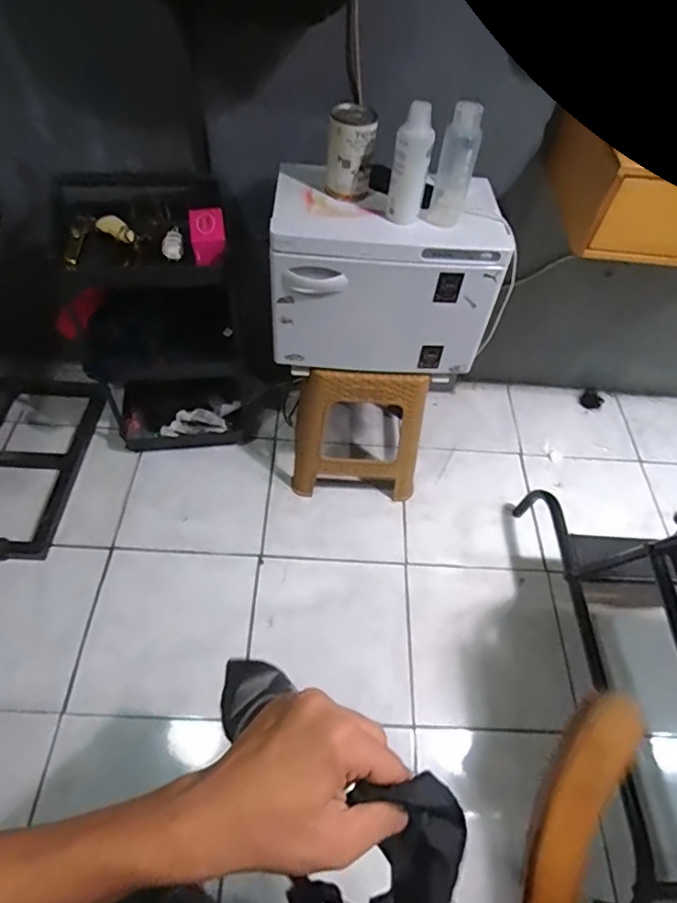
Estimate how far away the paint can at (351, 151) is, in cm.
99.5
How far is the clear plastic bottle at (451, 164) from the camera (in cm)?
93.4
